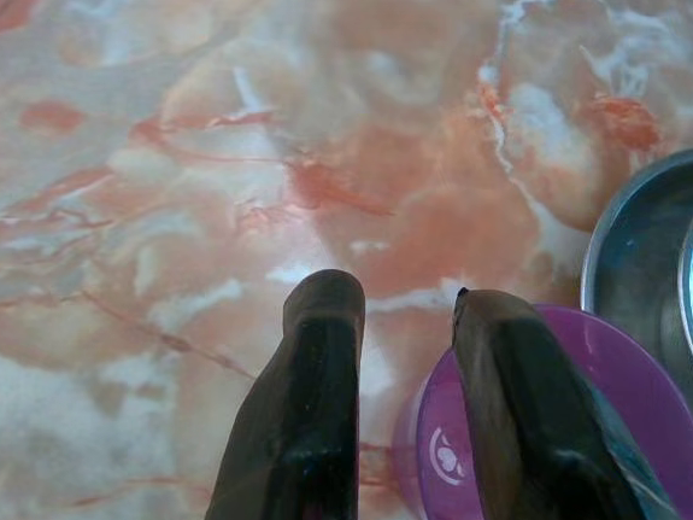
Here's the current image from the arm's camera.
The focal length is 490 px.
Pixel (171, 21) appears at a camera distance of 26cm.
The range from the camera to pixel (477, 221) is 23cm.
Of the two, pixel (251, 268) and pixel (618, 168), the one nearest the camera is pixel (251, 268).
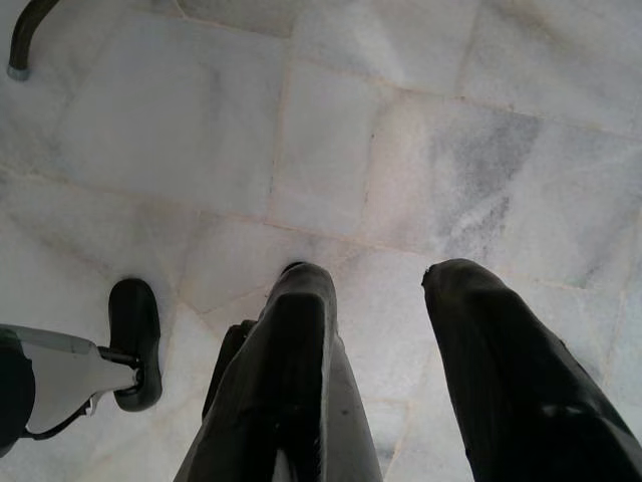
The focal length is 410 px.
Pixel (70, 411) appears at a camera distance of 40cm.
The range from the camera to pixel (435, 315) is 9cm.
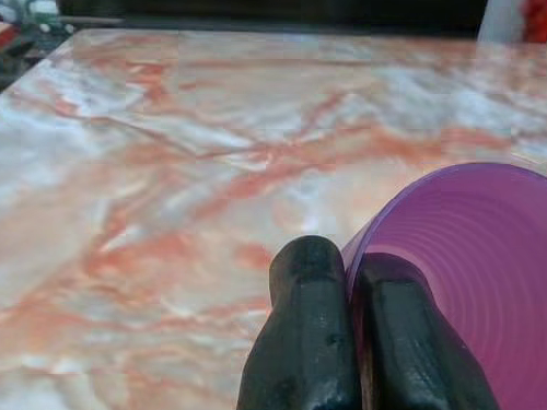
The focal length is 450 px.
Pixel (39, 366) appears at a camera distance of 20cm.
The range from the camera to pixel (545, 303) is 11cm.
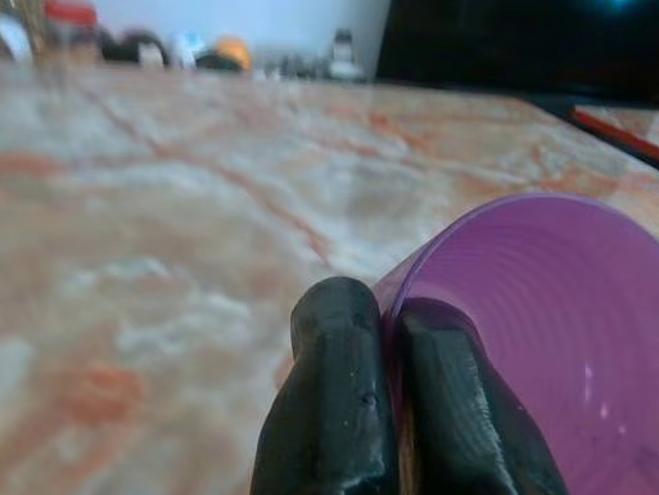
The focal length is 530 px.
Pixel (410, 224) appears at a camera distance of 45cm.
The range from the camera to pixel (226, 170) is 49cm.
